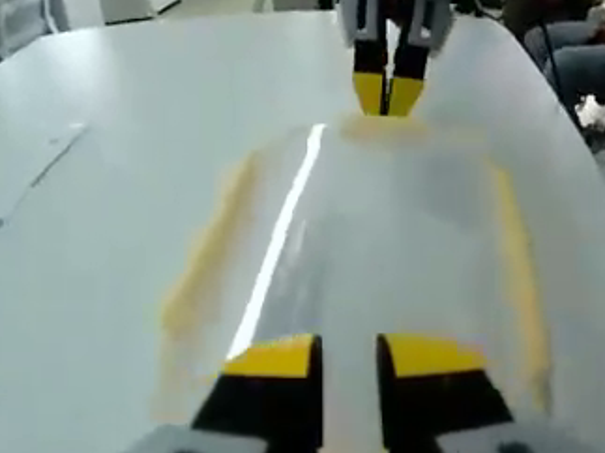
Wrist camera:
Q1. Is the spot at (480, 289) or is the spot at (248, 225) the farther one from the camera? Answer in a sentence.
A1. The spot at (248, 225) is further.

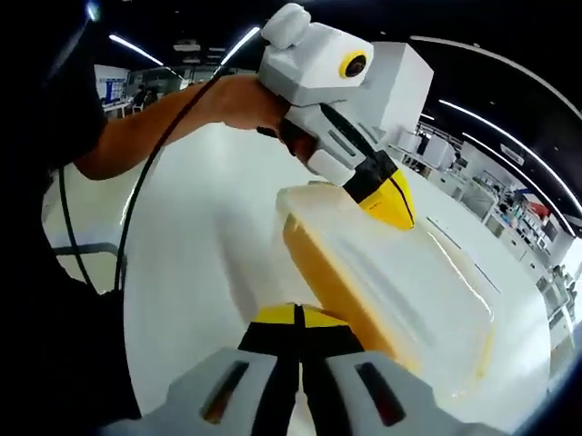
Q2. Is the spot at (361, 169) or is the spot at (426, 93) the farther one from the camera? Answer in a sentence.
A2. The spot at (426, 93) is further.

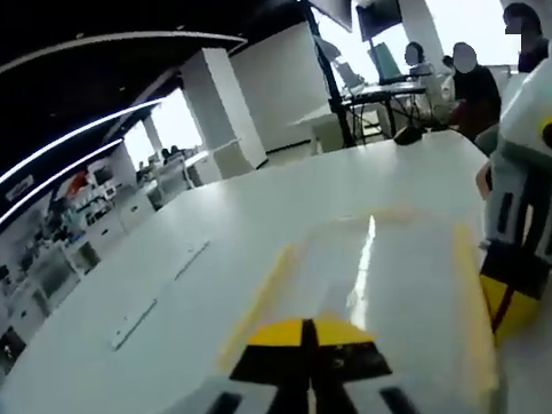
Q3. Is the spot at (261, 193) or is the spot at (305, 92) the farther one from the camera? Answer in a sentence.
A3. The spot at (305, 92) is further.

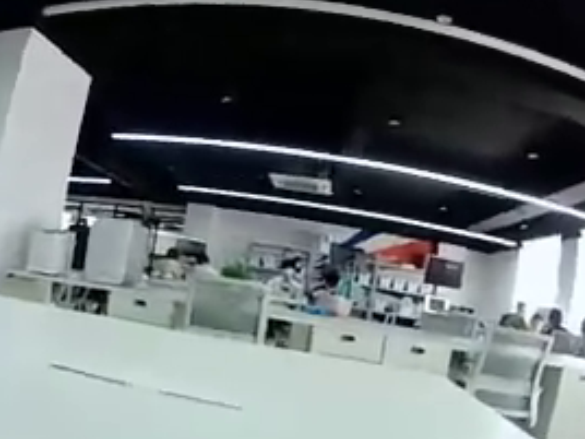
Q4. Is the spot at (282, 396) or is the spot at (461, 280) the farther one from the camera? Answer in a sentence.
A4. The spot at (461, 280) is further.

